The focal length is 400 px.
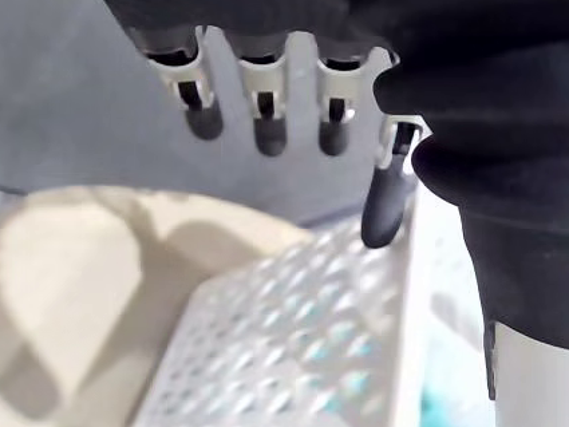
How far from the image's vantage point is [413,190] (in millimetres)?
131

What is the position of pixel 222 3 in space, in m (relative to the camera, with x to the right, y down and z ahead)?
(-0.013, -0.045, 0.088)

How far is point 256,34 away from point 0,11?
262mm

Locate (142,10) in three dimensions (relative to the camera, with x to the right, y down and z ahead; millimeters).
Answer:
(-33, -47, 97)

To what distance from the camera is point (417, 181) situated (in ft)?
0.37

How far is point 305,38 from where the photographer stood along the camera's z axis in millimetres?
295

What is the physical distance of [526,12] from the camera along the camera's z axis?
42 millimetres

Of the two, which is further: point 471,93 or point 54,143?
point 54,143

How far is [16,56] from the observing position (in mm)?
313

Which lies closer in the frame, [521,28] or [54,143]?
[521,28]

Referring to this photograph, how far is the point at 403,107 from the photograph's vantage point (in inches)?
2.35

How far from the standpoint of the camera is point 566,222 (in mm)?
46

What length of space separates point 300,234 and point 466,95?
234 millimetres

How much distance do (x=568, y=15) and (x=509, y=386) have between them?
5.8 cm

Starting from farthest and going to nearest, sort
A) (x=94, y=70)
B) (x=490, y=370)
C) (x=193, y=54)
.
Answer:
(x=94, y=70)
(x=193, y=54)
(x=490, y=370)

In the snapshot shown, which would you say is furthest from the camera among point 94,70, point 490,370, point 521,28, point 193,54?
point 94,70

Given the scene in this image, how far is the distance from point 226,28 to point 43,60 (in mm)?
281

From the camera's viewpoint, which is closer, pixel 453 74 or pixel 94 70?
pixel 453 74

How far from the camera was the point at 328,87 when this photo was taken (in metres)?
0.14

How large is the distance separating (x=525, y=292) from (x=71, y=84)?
369 mm

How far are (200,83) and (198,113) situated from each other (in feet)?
0.06

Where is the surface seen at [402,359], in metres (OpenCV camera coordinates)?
(0.033, 0.041, 0.112)

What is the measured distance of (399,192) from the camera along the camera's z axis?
11.5cm
